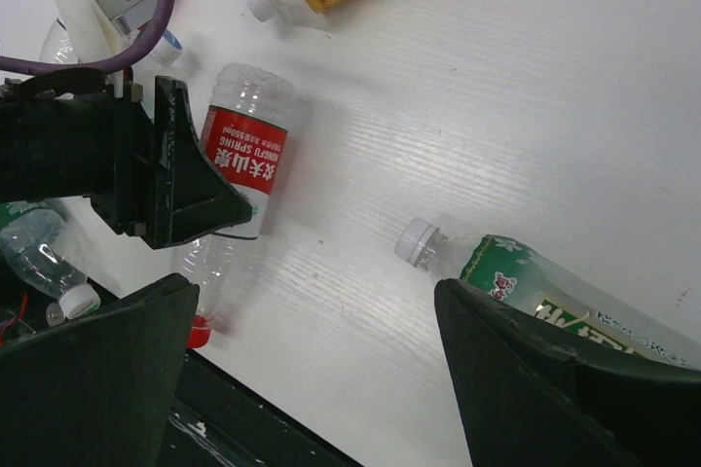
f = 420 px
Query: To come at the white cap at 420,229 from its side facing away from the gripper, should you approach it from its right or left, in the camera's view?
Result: right
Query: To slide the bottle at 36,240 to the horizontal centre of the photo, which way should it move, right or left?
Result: right
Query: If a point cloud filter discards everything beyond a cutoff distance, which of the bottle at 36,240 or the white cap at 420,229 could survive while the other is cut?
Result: the white cap
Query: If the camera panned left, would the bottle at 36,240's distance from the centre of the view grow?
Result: no
